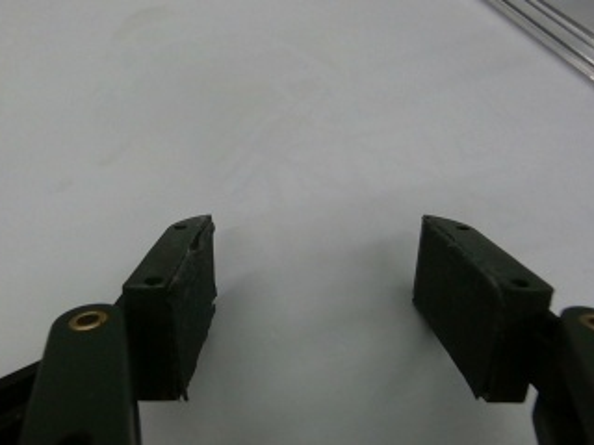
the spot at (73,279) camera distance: 12 centimetres.
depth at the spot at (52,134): 15 centimetres.
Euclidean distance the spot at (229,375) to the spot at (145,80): 13 centimetres.
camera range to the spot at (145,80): 17 centimetres.
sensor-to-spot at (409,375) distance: 10 centimetres.
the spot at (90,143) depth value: 15 centimetres.
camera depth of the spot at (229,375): 11 centimetres.
